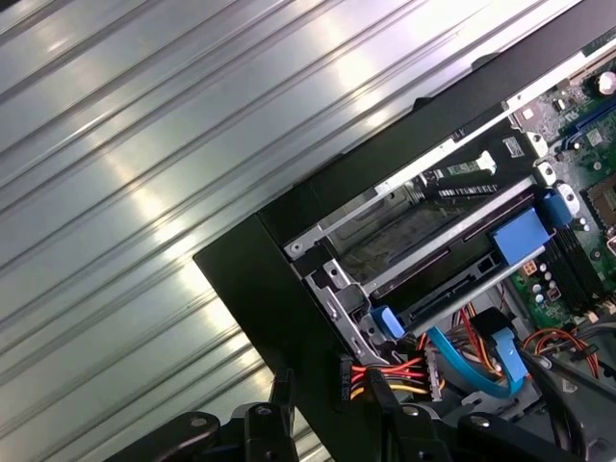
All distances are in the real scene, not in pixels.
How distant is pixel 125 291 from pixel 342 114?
25.2 cm

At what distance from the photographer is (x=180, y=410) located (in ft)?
1.152

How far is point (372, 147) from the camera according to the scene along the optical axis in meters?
0.171

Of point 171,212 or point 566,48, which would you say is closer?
point 566,48

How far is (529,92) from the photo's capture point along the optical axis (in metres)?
0.181

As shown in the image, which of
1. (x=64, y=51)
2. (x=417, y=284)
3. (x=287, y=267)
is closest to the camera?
(x=287, y=267)

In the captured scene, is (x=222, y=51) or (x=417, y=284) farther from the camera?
(x=222, y=51)

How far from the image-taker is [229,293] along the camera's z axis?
172 mm

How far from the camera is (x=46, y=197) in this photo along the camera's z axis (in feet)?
1.084

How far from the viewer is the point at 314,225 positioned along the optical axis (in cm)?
17.5

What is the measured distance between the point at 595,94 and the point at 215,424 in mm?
411

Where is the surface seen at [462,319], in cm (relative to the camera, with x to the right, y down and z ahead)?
(12.7, 6.8, 31.1)

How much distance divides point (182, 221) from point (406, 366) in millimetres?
238

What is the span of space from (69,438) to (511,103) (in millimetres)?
434

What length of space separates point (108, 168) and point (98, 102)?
58 millimetres

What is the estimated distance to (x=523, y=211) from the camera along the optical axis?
0.197 m

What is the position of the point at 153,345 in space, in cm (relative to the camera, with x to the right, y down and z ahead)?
(-14.1, 9.9, 34.5)

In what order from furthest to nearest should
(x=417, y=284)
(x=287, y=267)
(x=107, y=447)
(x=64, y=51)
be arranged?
1. (x=107, y=447)
2. (x=64, y=51)
3. (x=417, y=284)
4. (x=287, y=267)

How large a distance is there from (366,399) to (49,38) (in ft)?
1.241

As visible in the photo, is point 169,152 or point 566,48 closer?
point 566,48

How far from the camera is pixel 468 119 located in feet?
0.571

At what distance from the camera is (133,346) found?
0.344m

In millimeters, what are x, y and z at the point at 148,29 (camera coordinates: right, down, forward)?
(-138, -179, 326)
